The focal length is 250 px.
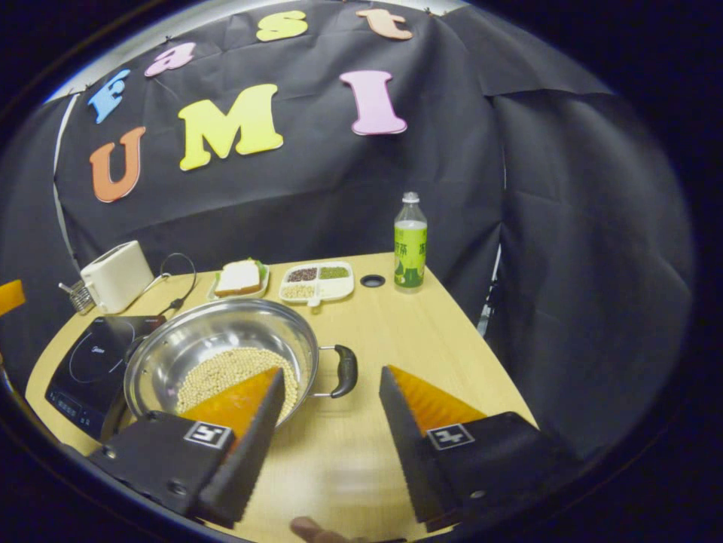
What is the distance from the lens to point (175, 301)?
0.46 meters

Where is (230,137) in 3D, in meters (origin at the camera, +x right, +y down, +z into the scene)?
(-0.403, -0.500, 0.587)

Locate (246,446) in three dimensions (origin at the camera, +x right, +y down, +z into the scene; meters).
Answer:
(-0.038, 0.070, 0.057)

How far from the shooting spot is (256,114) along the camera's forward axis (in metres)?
0.57

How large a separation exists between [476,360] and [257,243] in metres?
0.72

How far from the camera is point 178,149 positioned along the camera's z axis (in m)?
0.54

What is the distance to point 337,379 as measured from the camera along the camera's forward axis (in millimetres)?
298

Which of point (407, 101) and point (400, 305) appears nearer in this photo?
point (400, 305)

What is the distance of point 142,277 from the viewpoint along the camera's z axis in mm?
530

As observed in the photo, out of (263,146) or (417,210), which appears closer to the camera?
(417,210)

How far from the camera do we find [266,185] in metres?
0.68

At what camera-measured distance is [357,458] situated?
0.609 feet

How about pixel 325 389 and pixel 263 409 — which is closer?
pixel 263 409

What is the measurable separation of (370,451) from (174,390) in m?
0.28

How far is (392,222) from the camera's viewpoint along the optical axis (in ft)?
2.61

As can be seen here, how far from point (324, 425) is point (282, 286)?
35.7cm

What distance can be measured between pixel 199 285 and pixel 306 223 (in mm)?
396

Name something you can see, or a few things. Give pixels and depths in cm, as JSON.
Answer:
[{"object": "green-labelled bottle", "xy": [411, 241], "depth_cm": 43.1}, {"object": "steel pot", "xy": [210, 343], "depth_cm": 32.2}, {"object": "wooden bench", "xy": [451, 354], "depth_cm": 32.3}]
